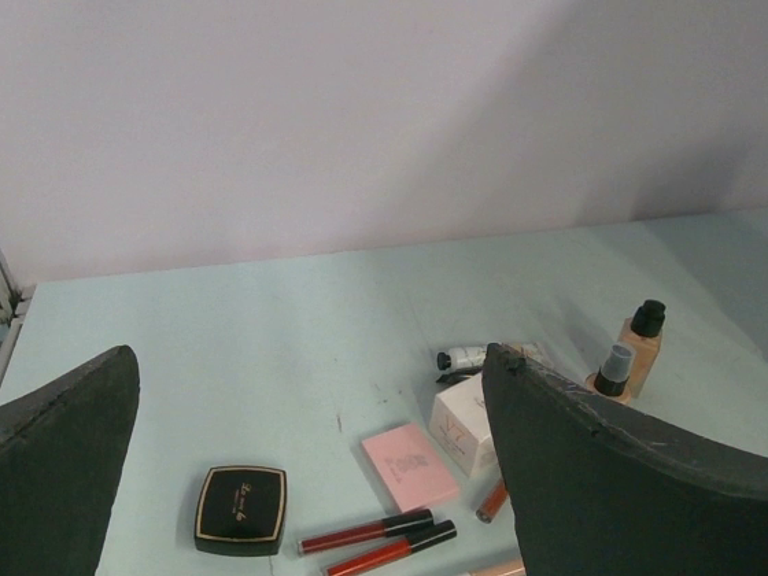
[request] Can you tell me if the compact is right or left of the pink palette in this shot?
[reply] left
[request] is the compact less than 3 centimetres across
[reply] nope
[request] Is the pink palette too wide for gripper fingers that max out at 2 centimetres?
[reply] yep
